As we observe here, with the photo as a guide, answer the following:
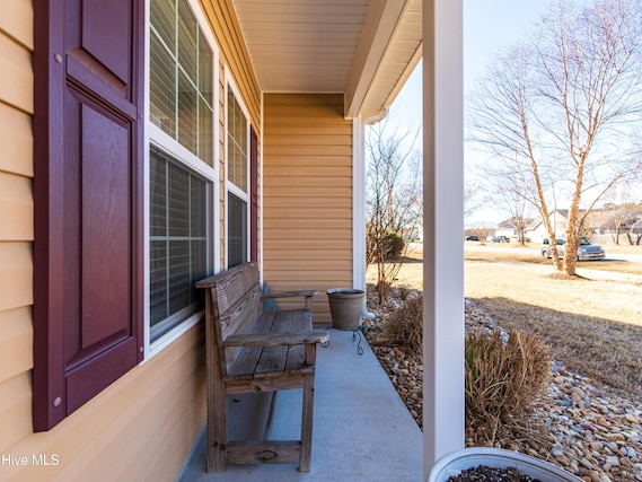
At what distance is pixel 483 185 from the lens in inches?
191

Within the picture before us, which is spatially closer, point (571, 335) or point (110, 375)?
point (110, 375)

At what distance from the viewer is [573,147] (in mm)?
3639

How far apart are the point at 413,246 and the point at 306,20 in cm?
363

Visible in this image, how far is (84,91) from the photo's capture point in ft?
2.45

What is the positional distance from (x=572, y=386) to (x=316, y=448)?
2.23 m

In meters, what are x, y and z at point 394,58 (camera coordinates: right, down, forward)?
(0.74, -1.86, 3.20)

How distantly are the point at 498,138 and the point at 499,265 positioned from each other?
9.97 ft

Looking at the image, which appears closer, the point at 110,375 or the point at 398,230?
the point at 110,375

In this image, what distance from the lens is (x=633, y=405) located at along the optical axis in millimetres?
2316

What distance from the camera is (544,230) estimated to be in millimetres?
4950

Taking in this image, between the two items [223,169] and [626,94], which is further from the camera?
[626,94]

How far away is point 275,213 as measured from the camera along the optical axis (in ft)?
13.5

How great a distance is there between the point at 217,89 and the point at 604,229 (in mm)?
4602

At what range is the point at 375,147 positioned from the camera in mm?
5263

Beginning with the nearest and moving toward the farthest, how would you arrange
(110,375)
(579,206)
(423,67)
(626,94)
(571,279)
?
(110,375)
(423,67)
(626,94)
(579,206)
(571,279)

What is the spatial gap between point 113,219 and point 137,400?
64cm

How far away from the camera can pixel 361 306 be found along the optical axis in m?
3.84

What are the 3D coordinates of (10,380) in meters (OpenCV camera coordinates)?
(-0.60, 0.27, 0.59)

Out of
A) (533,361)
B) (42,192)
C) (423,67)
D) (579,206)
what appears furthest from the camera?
(579,206)

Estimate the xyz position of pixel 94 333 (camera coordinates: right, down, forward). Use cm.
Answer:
(-58, 24, 79)

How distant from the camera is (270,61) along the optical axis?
3401mm

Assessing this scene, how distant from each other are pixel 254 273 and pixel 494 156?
3823 millimetres
